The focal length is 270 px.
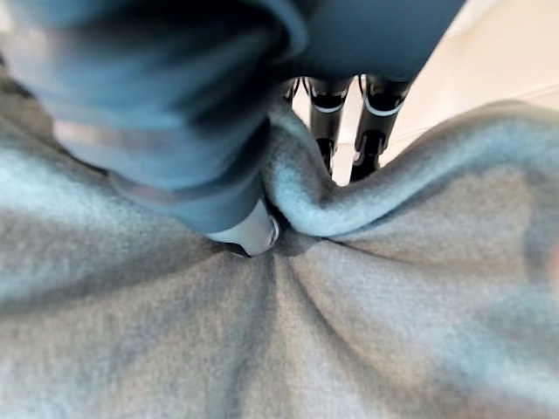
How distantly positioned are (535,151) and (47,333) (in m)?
0.179

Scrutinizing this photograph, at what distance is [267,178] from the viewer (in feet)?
0.303

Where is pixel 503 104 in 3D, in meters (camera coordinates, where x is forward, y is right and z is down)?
(0.096, 0.083, -0.042)

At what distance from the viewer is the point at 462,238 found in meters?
0.106

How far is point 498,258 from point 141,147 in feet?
0.449

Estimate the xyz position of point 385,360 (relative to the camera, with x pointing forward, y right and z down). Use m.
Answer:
(0.096, 0.041, 0.048)

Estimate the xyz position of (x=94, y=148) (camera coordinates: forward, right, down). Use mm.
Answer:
(79, -49, -21)

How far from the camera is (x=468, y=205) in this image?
102 mm

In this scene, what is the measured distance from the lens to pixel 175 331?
109mm

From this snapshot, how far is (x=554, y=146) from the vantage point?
0.092m

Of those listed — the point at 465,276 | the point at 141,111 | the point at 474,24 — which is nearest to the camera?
the point at 141,111

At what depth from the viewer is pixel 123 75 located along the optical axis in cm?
4.3

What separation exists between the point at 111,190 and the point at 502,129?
13.0 centimetres

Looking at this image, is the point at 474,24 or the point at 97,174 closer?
the point at 97,174

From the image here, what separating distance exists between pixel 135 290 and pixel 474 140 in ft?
0.438

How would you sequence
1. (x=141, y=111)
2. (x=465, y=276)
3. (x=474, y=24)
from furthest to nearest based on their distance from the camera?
(x=474, y=24) → (x=465, y=276) → (x=141, y=111)

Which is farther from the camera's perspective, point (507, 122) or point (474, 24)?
point (474, 24)

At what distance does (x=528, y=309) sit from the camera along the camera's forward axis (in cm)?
11.2

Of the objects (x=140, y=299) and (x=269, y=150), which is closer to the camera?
(x=269, y=150)

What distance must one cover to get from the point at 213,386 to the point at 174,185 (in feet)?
0.257

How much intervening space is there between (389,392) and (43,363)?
11.6 centimetres

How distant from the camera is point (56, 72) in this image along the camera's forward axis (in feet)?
0.158

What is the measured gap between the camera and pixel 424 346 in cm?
9.7
